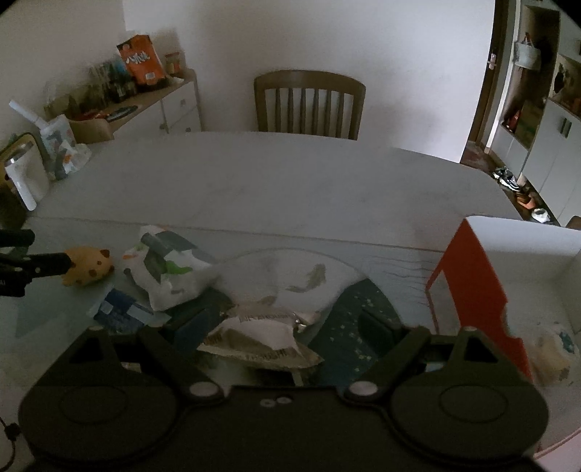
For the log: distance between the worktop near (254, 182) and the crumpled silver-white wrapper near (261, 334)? 11 inches.
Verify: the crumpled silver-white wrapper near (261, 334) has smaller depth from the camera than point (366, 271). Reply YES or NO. YES.
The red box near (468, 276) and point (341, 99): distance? 40 inches.
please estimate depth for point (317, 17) 30 inches.
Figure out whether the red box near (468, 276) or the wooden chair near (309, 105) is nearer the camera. The red box.
